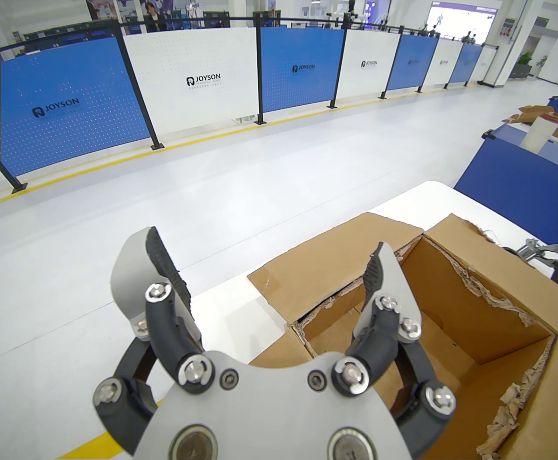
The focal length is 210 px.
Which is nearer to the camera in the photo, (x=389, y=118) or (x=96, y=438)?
(x=96, y=438)

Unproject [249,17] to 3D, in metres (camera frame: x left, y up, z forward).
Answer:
(0.236, 2.383, 2.138)

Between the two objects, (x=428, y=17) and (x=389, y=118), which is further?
(x=428, y=17)

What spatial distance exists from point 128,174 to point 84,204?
1.623ft

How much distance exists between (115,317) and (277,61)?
10.341ft

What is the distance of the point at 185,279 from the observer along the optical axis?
4.056 feet

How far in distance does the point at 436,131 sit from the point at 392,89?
195.2 centimetres

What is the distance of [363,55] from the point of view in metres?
3.199

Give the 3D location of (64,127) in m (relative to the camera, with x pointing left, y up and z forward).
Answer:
(1.948, 1.002, 1.810)

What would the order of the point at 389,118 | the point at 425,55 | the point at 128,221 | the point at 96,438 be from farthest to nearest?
the point at 425,55, the point at 389,118, the point at 128,221, the point at 96,438

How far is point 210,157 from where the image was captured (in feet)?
7.352

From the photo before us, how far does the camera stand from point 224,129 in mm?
2774

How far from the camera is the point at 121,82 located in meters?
1.864

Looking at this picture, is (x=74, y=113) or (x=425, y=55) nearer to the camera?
(x=74, y=113)

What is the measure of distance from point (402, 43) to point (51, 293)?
564.7 cm

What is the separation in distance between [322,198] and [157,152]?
1.916m

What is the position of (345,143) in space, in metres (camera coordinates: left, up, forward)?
(-0.907, 1.109, 2.523)

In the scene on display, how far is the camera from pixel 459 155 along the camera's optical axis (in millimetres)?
2396

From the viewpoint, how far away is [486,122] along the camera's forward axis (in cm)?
334.2

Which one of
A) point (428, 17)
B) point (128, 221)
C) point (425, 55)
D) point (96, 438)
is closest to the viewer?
point (96, 438)

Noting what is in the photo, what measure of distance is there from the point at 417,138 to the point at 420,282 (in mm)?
3143

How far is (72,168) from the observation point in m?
2.086

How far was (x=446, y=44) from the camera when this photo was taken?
3867mm
